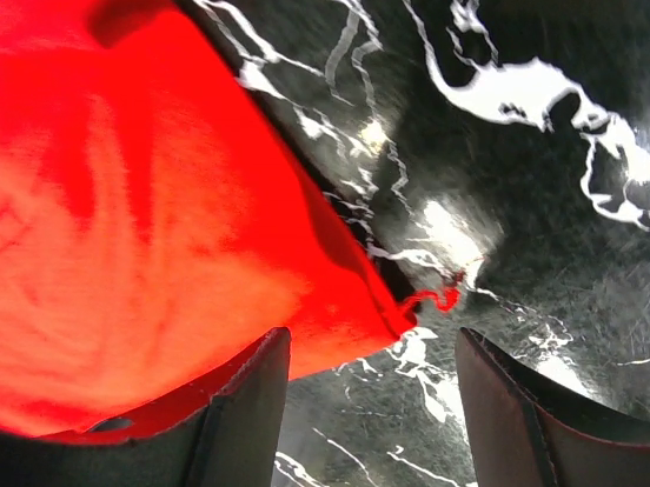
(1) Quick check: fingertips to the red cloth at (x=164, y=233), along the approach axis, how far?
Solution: I'd say 4.0 centimetres.
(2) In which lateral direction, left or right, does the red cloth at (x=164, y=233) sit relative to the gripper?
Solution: left
